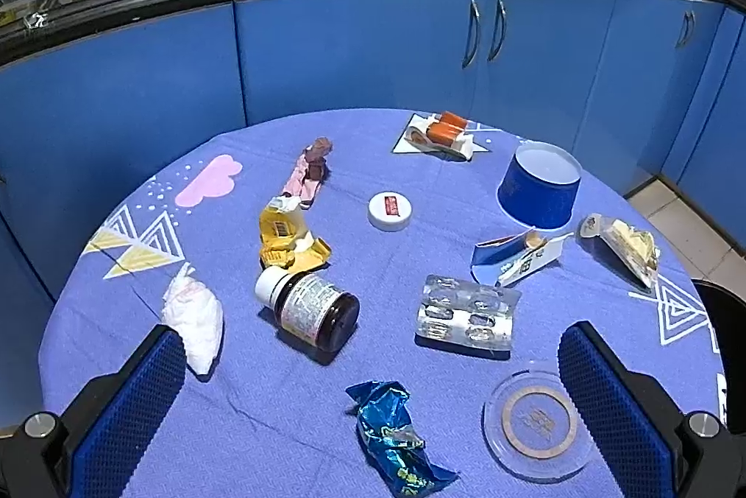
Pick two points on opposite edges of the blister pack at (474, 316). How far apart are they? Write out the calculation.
Real span ≈ 7.5 cm
Edges: (419, 305), (513, 325)
Span in pixels = √((513 − 419)² + (325 − 305)²) = 96 px
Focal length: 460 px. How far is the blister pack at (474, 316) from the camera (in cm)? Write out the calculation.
Depth = focal length × real span ÷ span in pixels = 460 × 7.5 ÷ 96 = 35.9 cm
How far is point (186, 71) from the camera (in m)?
0.485
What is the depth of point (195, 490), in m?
0.223
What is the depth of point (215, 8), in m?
0.457
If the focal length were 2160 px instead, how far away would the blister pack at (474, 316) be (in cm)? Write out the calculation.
Depth = focal length × real span ÷ span in pixels = 2160 × 7.5 ÷ 96 = 168.8 cm
